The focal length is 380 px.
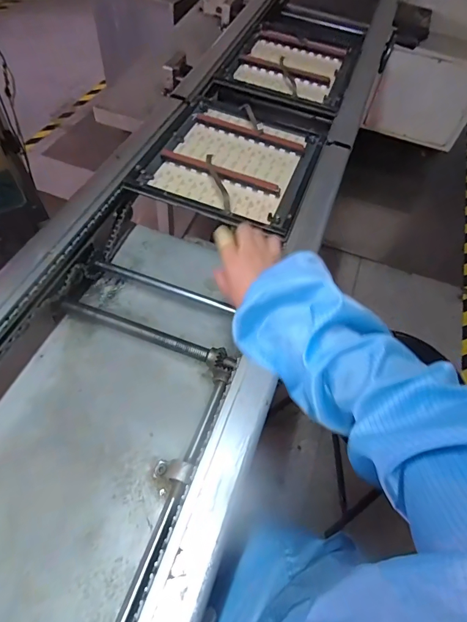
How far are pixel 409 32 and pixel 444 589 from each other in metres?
1.822

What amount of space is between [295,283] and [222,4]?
1.088 m

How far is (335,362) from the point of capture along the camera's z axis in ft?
1.350

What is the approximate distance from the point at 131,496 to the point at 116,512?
23 millimetres

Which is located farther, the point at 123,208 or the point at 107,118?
the point at 107,118

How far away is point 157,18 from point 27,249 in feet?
4.657

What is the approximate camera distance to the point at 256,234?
483 millimetres

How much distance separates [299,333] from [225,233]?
16.5 cm

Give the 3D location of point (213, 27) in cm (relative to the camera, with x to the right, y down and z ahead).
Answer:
(-5.8, -79.7, 107.0)

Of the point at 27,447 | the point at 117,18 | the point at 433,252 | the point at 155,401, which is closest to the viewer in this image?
the point at 27,447

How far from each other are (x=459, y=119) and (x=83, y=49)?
175.0cm

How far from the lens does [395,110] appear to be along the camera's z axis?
1.596 m

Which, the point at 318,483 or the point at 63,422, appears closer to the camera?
the point at 63,422

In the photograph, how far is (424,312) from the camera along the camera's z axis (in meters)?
1.439

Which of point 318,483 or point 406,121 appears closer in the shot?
point 318,483

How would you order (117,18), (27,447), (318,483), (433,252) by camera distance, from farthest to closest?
1. (433,252)
2. (117,18)
3. (318,483)
4. (27,447)

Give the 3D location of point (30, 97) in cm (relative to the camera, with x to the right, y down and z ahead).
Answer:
(-105.0, -110.4, 196.8)

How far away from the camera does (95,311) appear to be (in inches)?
21.88

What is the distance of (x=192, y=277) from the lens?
654 mm

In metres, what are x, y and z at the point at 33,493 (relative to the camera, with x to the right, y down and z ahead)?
(-0.234, 0.214, 0.447)

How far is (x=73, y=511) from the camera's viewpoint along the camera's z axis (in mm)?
446

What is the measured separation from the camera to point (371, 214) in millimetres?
1844

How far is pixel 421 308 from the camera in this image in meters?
1.449
